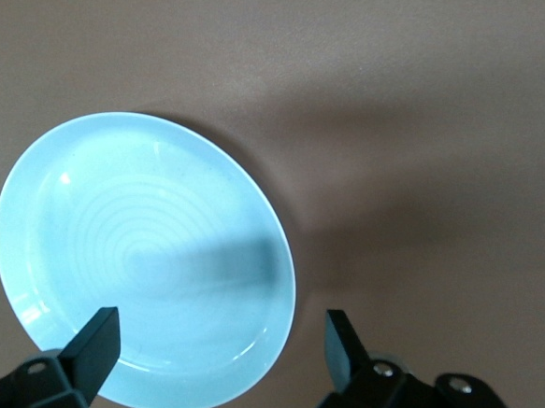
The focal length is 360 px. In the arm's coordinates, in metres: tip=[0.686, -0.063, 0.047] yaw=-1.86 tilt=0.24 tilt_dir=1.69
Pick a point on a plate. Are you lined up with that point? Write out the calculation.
Plate: at (123, 212)
Spot straight below the gripper: (245, 281)
Offset right in the image ≈ -0.071 m
Offset up in the image ≈ 0.036 m
Image right, in the arm's axes = (cos(yaw), sin(yaw)) = (cos(-1.86), sin(-1.86)) = (-0.285, -0.958)
Image up, in the arm's axes = (-sin(yaw), cos(yaw)) = (0.958, -0.285)
Move = offset right * image right + offset up * image up = -0.071 * (-0.285, -0.958) + 0.036 * (0.958, -0.285) = (0.055, 0.058) m
New position = tip + move = (0.686, -0.063) + (0.055, 0.058) = (0.741, -0.005) m
Distance to move = sqrt(0.055^2 + 0.058^2) = 0.080 m
Lined up (within 0.02 m)? 0.080 >= 0.02, so no
